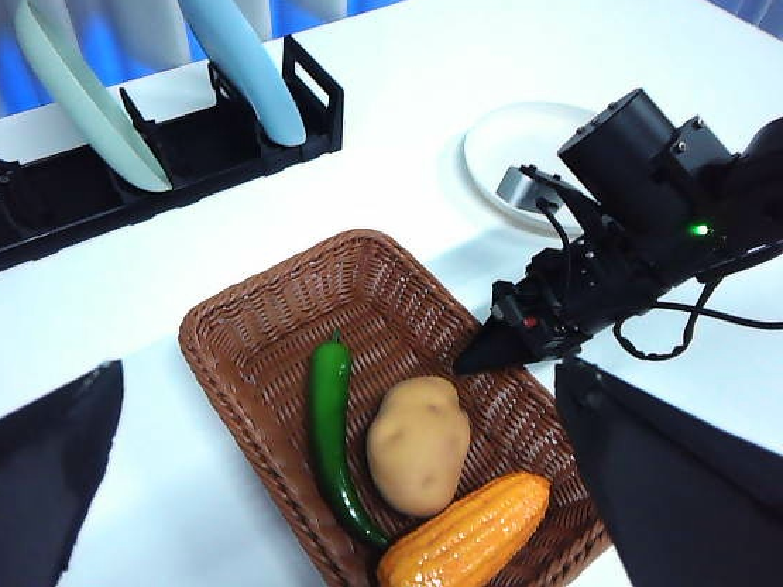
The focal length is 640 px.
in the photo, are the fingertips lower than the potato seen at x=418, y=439 no
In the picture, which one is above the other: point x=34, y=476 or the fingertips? the fingertips
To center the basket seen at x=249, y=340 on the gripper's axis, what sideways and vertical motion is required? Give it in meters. left by 0.077 meters, down by 0.183 meters
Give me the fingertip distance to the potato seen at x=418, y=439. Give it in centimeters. 4.0 centimeters
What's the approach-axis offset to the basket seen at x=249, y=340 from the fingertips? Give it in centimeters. 35.2 centimeters
